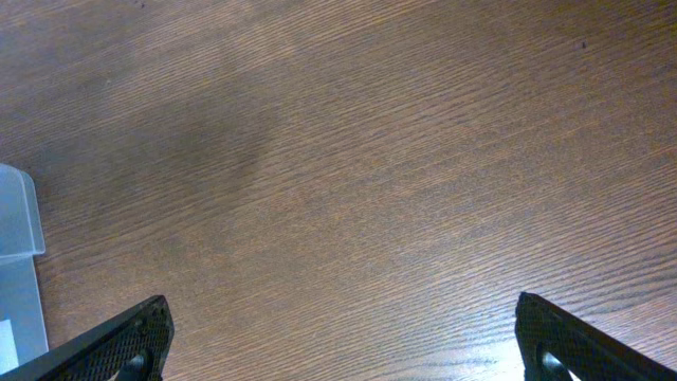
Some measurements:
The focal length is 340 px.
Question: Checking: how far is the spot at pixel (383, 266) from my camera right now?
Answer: 253 mm

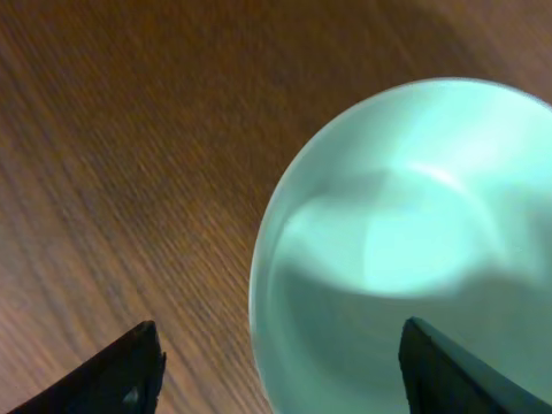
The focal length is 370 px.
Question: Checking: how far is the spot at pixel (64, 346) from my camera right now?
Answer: 134 mm

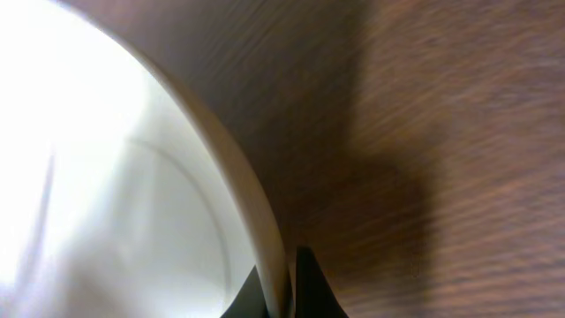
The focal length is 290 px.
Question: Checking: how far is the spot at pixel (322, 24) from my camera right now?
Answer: 122 mm

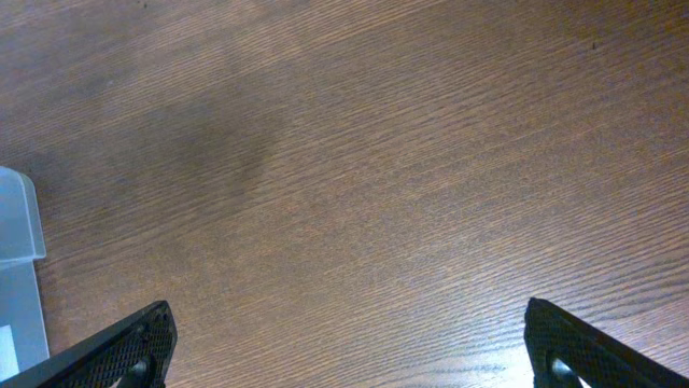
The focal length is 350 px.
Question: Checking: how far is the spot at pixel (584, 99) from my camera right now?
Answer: 267 mm

